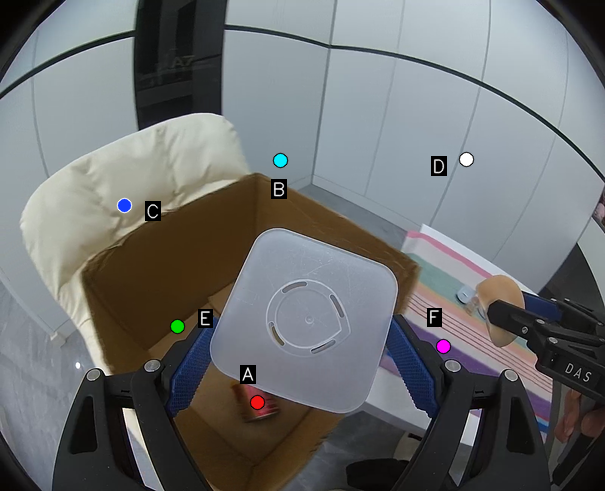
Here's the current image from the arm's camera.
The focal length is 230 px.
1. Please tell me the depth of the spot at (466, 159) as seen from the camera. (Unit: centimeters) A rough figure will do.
Approximately 89 cm
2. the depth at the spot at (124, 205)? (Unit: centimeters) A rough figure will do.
Approximately 33 cm
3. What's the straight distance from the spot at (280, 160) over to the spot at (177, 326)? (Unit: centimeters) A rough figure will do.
Approximately 116 cm
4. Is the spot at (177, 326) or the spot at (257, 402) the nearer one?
The spot at (257, 402)
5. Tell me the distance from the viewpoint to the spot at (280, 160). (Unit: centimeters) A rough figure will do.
Approximately 129 cm
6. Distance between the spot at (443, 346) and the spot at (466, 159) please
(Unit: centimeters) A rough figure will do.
Approximately 104 cm
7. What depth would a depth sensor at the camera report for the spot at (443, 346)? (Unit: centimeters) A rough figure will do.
Approximately 34 cm
